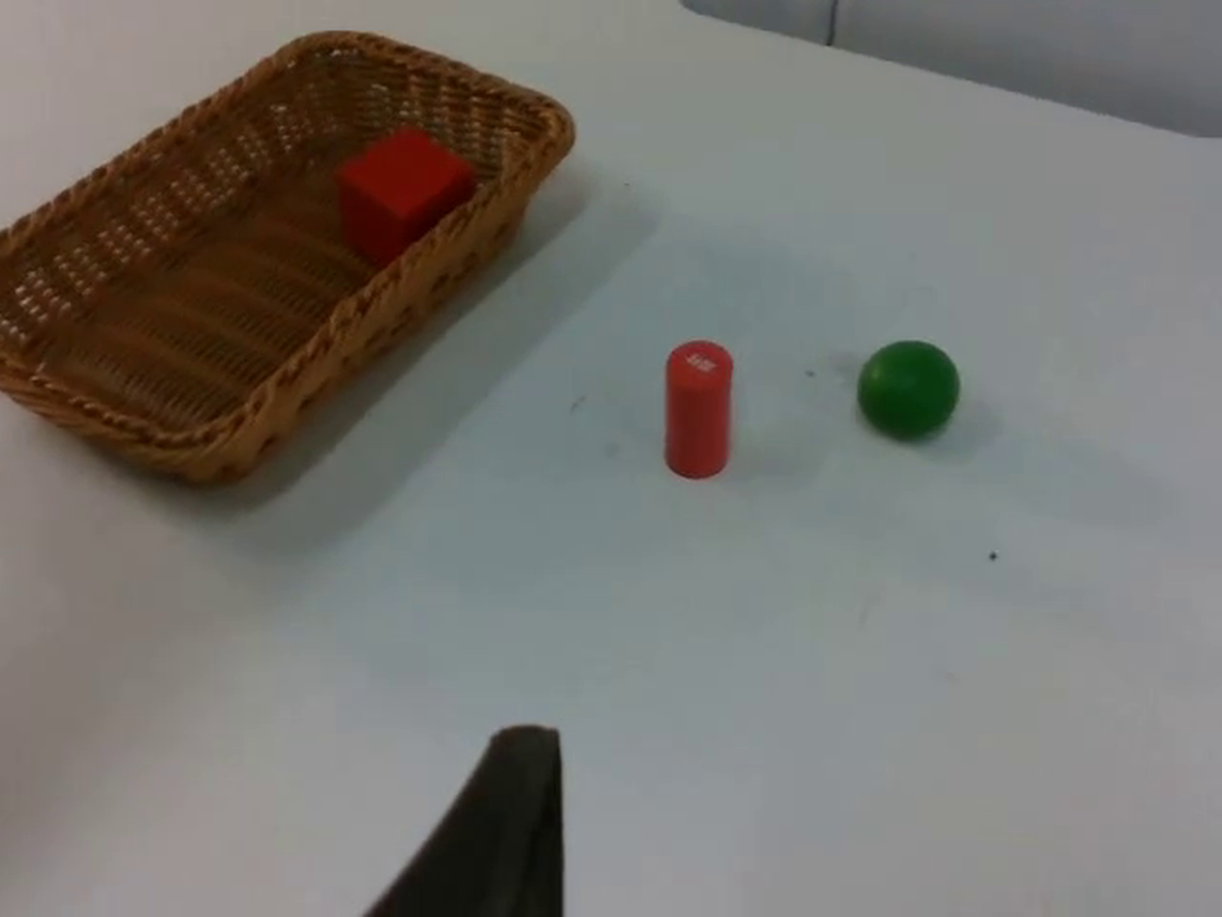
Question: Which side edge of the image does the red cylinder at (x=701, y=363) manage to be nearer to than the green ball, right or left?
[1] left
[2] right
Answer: [1] left

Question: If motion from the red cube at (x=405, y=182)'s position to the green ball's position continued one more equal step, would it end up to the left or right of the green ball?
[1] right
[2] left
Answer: [1] right

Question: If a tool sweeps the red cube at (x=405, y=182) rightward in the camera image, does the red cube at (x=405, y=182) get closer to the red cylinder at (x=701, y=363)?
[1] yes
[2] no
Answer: [1] yes

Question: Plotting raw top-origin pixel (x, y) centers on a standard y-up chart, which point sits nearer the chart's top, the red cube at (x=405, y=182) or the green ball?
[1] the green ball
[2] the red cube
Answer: [1] the green ball

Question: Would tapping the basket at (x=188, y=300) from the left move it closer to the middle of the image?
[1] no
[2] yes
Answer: [2] yes

